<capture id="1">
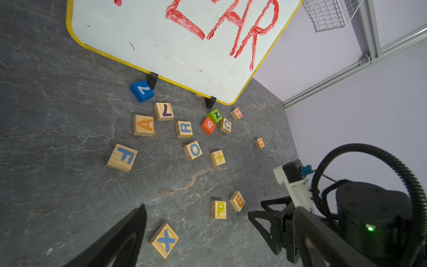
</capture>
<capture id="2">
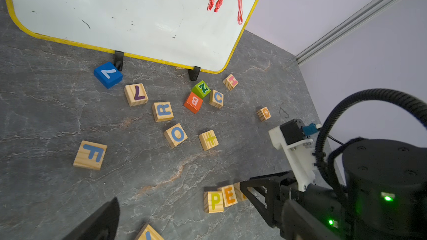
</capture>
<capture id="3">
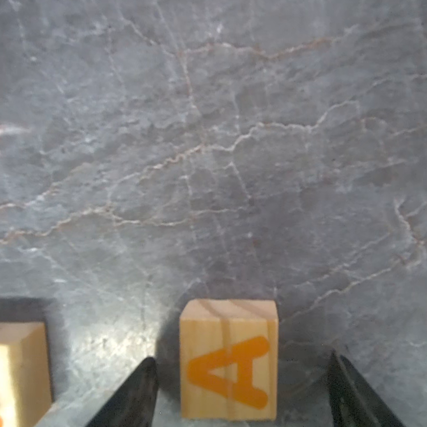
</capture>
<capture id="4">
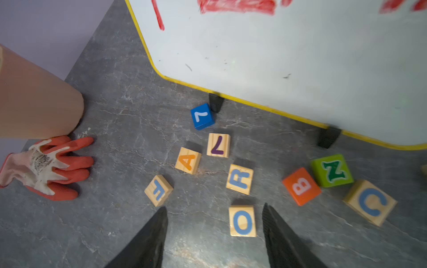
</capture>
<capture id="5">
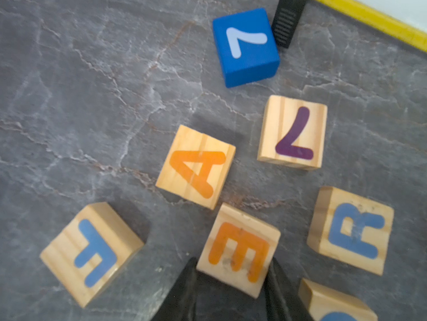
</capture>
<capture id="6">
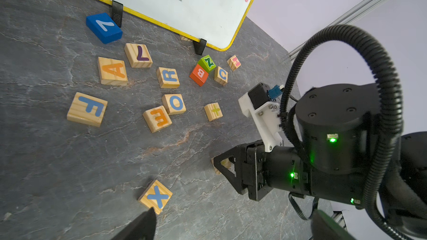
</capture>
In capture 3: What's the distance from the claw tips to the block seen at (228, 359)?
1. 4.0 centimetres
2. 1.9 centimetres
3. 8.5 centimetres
2
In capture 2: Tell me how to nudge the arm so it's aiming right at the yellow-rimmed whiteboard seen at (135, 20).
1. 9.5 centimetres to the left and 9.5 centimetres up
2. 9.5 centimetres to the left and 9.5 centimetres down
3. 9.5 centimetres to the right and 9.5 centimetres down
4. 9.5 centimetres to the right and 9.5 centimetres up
1
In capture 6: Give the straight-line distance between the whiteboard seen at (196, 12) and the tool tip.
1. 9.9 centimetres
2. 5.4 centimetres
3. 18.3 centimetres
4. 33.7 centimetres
4
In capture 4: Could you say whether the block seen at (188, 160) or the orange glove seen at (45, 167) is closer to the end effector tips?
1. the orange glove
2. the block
2
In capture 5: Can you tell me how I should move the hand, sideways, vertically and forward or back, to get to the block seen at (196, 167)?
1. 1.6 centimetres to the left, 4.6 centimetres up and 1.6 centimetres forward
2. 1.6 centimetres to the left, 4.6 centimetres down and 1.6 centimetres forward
1
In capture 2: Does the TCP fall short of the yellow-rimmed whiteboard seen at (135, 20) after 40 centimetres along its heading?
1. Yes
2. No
2
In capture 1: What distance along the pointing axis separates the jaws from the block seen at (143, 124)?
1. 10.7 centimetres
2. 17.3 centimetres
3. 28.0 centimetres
2
